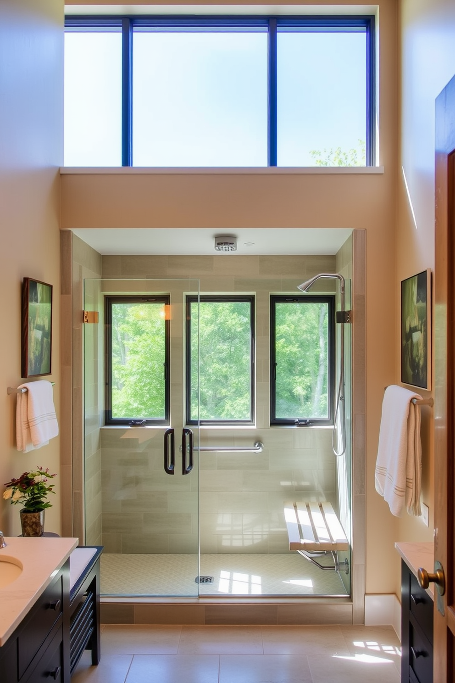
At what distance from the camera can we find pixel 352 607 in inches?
102

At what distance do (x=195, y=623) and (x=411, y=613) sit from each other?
147 centimetres

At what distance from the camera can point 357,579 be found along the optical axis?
2588 mm

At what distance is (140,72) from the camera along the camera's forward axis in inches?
111

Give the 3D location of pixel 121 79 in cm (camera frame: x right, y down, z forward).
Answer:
(-65, -162, 281)

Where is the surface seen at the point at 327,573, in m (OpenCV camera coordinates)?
(0.62, 1.44, 2.82)

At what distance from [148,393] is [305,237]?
136cm

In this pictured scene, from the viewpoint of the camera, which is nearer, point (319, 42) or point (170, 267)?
point (319, 42)

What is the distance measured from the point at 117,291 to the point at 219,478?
151 centimetres

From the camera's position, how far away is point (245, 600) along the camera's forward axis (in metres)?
2.66

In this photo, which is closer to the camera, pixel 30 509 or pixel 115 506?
pixel 30 509

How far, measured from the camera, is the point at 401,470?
6.73 ft

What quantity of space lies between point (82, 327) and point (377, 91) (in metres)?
2.22

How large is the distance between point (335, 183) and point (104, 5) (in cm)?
176

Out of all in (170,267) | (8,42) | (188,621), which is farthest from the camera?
(170,267)

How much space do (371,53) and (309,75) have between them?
0.39 m

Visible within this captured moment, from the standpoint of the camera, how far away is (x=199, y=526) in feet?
9.13

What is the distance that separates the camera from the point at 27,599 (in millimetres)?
1262

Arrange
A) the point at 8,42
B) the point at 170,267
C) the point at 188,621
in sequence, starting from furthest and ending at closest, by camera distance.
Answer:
the point at 170,267, the point at 188,621, the point at 8,42

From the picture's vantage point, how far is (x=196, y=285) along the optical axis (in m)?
2.73

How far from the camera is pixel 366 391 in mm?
2600

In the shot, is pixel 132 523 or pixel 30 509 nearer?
pixel 30 509

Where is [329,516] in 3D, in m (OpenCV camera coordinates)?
(0.65, 1.11, 2.90)
